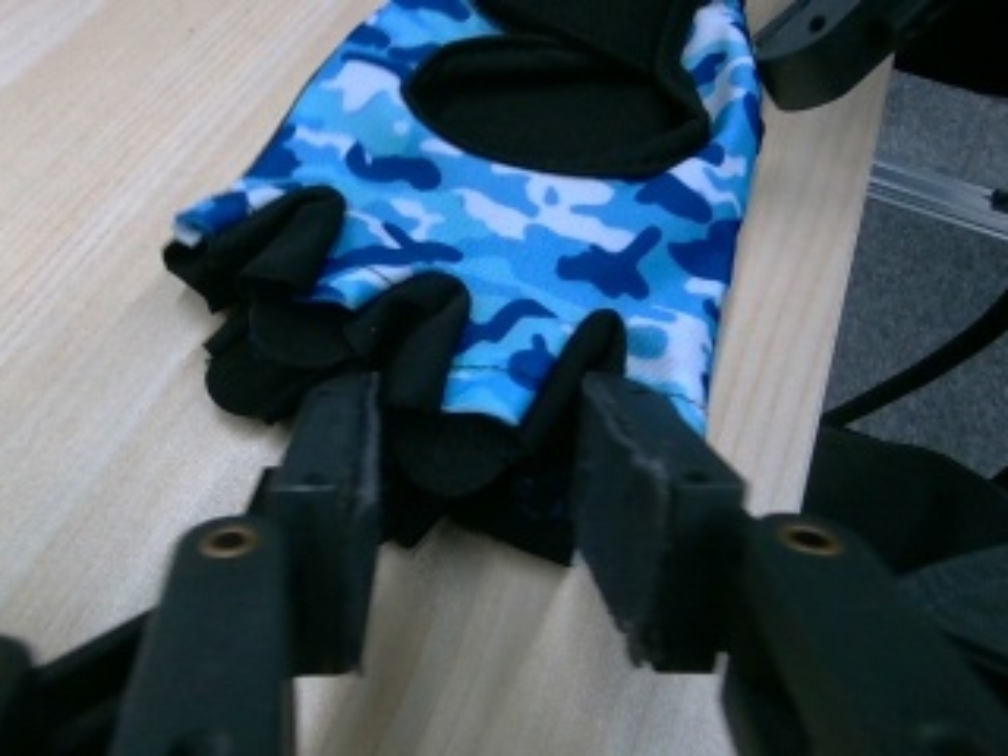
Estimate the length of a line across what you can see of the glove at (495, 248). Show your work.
Actual span ≈ 10.8 cm
Edges: (168, 248), (732, 248)
Span in the image = 732 - 168 = 564 px
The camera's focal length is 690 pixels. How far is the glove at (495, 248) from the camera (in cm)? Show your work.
Depth = focal length × actual span / span in the image = 690 × 10.8 / 564 = 13.2 cm
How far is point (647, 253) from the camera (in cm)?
12.8
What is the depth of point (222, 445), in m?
0.119
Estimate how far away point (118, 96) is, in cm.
16.1
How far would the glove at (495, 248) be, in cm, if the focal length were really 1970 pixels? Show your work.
Depth = focal length × actual span / span in the image = 1970 × 10.8 / 564 = 37.7 cm
